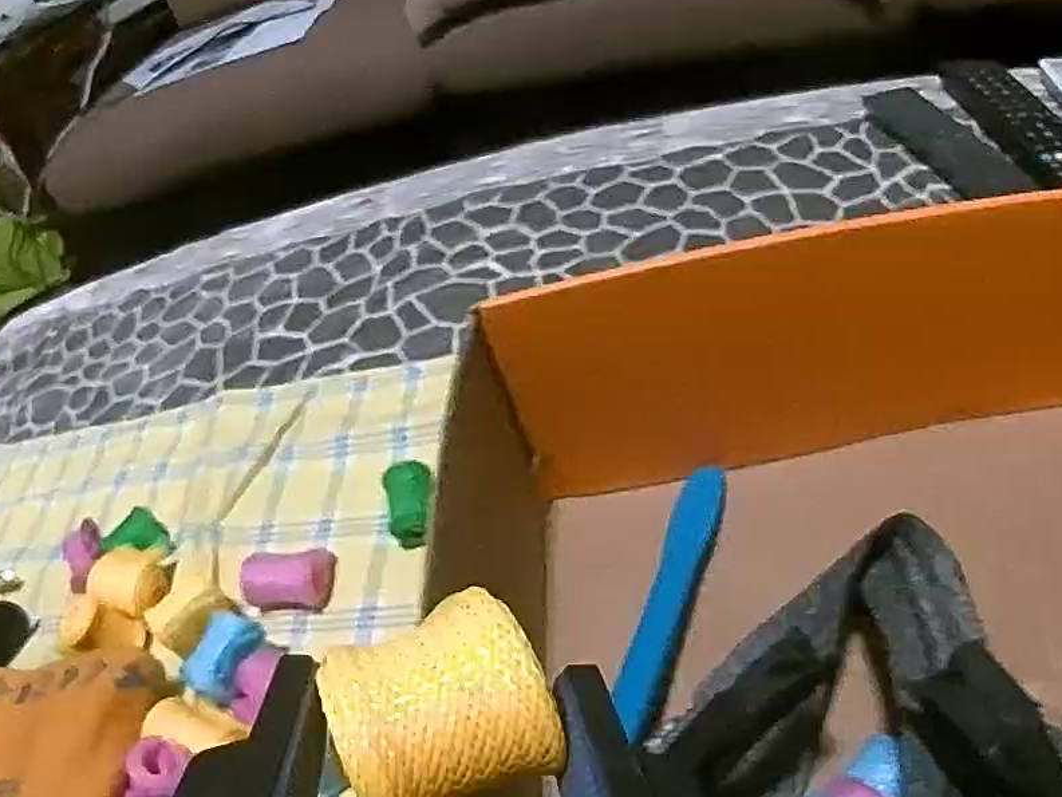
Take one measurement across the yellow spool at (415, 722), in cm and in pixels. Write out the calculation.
Real size ~ 2.8 cm
Edges: (337, 757), (542, 667)
Apparent size = sqrt((542 - 337)**2 + (757 - 667)**2) = 224 px
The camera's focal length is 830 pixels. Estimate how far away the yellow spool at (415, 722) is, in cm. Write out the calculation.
Depth = focal length * real size / apparent size = 830 * 2.8 / 224 = 10.4 cm
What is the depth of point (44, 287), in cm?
129.1
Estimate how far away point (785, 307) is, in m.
0.24
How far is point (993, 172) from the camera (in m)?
0.34
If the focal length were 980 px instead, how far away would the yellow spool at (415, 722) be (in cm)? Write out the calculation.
Depth = focal length * real size / apparent size = 980 * 2.8 / 224 = 12.2 cm
